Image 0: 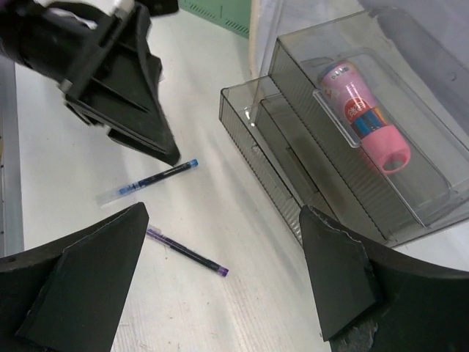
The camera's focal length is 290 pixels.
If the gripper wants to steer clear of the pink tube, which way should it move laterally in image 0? Left
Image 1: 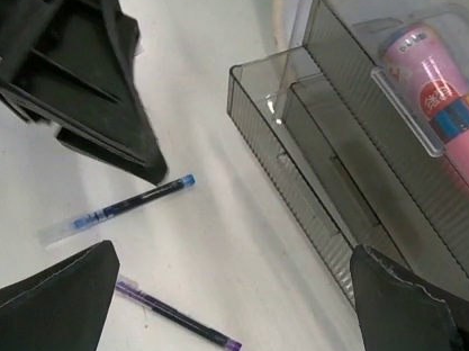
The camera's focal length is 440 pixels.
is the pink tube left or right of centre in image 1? Right
